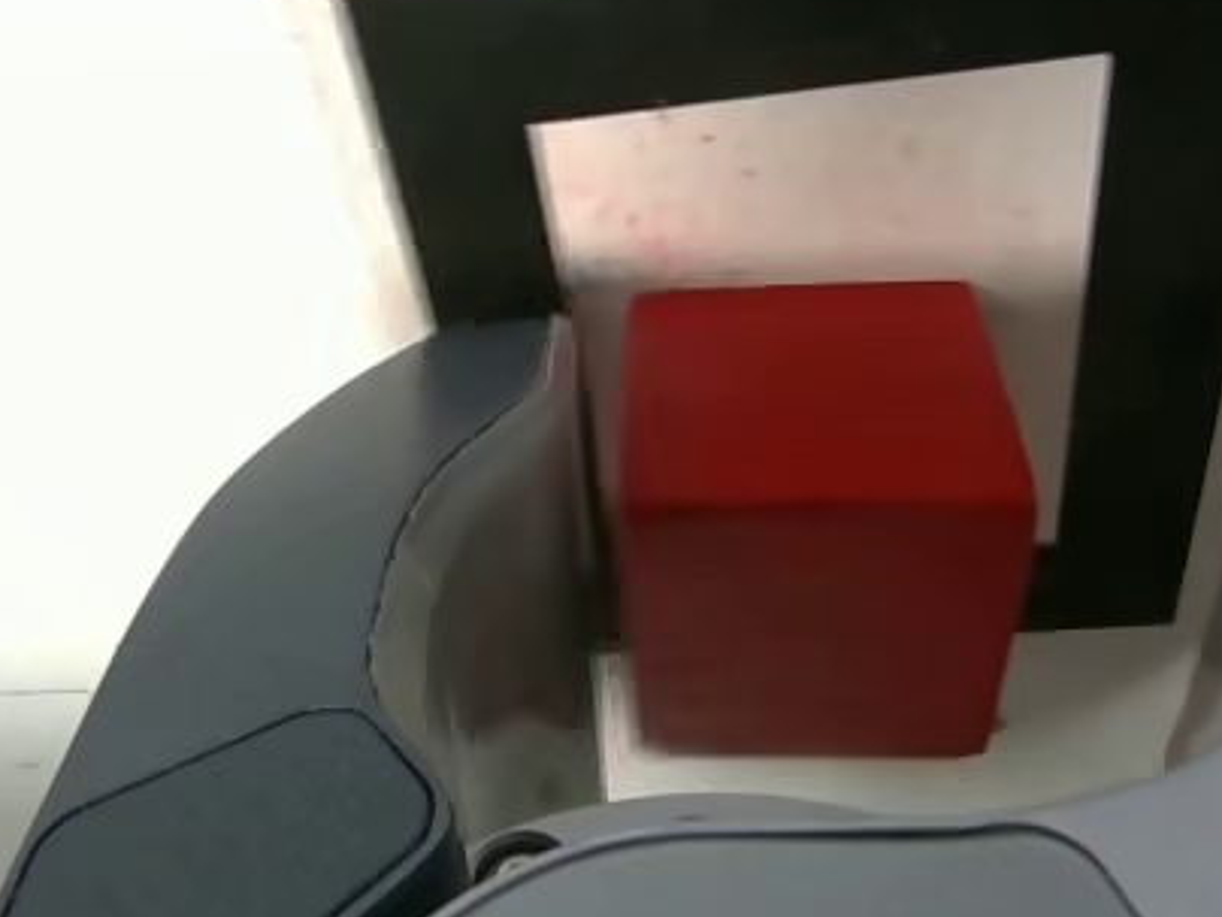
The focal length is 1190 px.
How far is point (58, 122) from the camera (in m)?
0.14
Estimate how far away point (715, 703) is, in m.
0.13
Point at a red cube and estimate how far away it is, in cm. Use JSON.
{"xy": [830, 491], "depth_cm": 11.2}
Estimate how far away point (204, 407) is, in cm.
16.2
